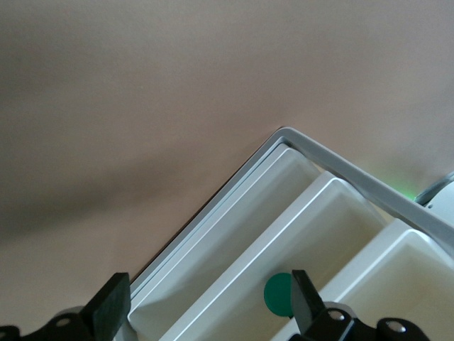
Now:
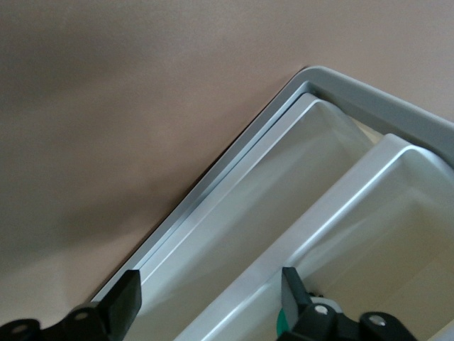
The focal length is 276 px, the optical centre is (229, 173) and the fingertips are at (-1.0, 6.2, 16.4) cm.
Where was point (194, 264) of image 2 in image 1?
[199, 265]
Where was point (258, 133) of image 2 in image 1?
[250, 169]
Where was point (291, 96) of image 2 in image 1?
[272, 145]
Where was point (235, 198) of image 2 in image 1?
[232, 215]
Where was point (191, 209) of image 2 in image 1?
[196, 228]
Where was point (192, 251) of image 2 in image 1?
[199, 255]
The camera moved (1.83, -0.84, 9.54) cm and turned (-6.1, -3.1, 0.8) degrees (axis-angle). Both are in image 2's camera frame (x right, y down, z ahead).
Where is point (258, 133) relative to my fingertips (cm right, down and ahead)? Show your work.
Same point in image 1: (250, 169)
Lens distortion: small
With the camera's turn undone = (250, 169) rotated by (6.1, 3.1, -0.8) degrees = (265, 139)
Shift in x = 265 − 258 = 7 px, too small to triangulate
Estimated depth ≈ 18.5 cm
Right of the camera = (x − centre x) × depth ÷ focal length = (258 − 229) × 18.5 ÷ 276 = 1.9 cm
Down from the camera = (y − centre y) × depth ÷ focal length = (133 − 173) × 18.5 ÷ 276 = -2.7 cm
Offset = (right, down, depth) − fingertips = (1.9, -2.7, 18.5) − (-1.0, 6.2, 16.4) = (2.9, -8.9, 2.1) cm
Would the fingertips close on that exact spot? no
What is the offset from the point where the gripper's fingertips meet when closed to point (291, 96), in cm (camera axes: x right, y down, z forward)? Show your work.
Same point in image 1: (272, 145)
Lens distortion: small
With the camera's turn undone = (272, 145) rotated by (6.1, 3.1, -0.8) degrees = (288, 114)
Shift in y = 114 − 96 = 18 px
Pixels from centre = 114 − 173 = -59 px
Depth = (focal length × move down − pixels from centre × move ahead) ÷ shift = (276 × (-0.84) − (-59) × 9.54) ÷ 18 = (-231.84 − (-562.86)) ÷ 18 = 331.02 ÷ 18 = 18.4 cm
Right of the camera = (x − centre x) × depth ÷ focal length = (291 − 229) × 18.4 ÷ 276 = 4.1 cm
Down from the camera = (y − centre y) × depth ÷ focal length = (96 − 173) × 18.4 ÷ 276 = -5.1 cm
Offset = (right, down, depth) − fingertips = (4.1, -5.1, 18.4) − (-1.0, 6.2, 16.4) = (5.1, -11.3, 2.0) cm
Would the fingertips close on that exact spot? no
